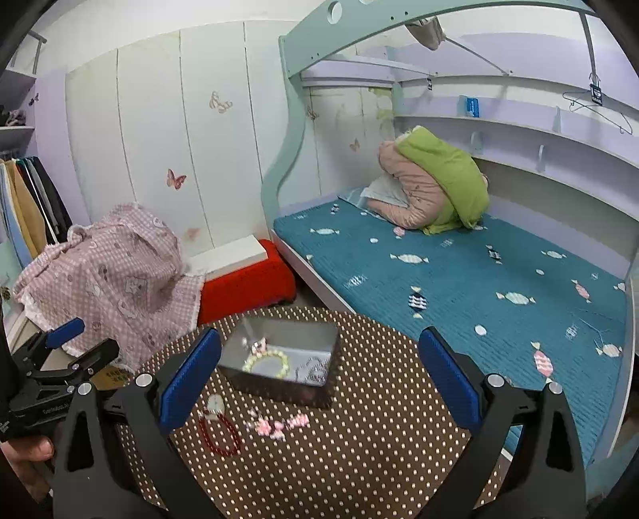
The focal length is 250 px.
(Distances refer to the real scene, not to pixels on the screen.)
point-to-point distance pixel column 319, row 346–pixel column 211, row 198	1.306 m
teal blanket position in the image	column 479, row 280
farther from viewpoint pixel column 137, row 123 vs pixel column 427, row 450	Pixel column 137, row 123
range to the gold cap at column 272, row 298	No gold cap in this image
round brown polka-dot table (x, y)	column 379, row 439
